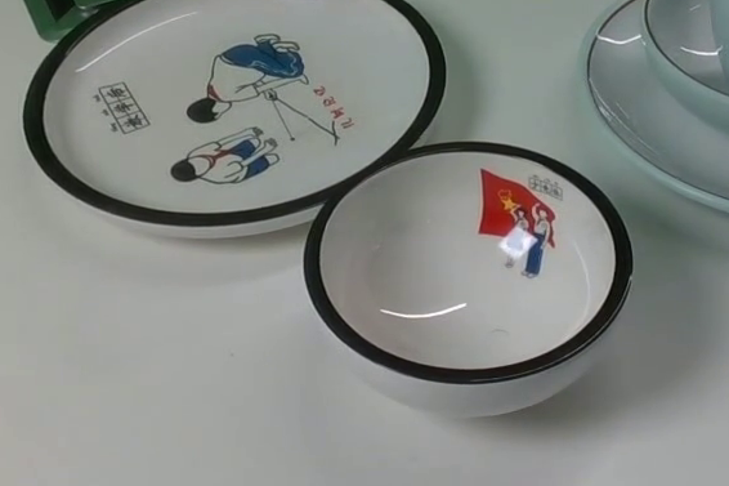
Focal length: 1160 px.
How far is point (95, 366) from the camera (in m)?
0.445
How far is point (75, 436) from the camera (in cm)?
42.1
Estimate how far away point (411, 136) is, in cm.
51.6
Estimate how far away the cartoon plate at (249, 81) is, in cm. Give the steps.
Physical span ≈ 19.0 cm
Edges: (24, 128), (444, 78)
Span in pixels = √((444 − 24)² + (128 − 78)²) = 423 px
Distance from the camera = focal length × physical span ÷ span in pixels = 1160 × 19.0 ÷ 423 = 52.1 cm
